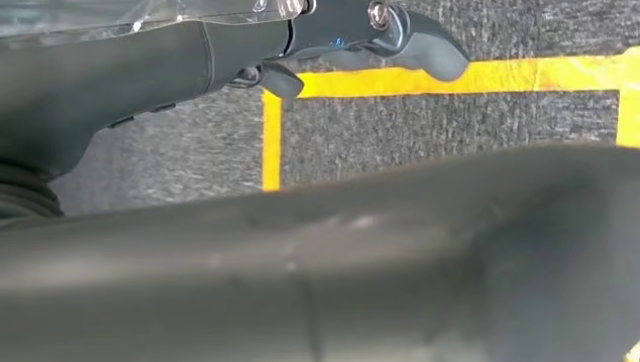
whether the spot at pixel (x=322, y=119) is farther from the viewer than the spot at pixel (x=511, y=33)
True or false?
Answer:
True
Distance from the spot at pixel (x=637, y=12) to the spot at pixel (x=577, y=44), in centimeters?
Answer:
5.9 centimetres
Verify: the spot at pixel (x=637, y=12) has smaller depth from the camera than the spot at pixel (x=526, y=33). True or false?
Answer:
True
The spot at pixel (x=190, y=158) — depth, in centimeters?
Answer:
88.3 centimetres
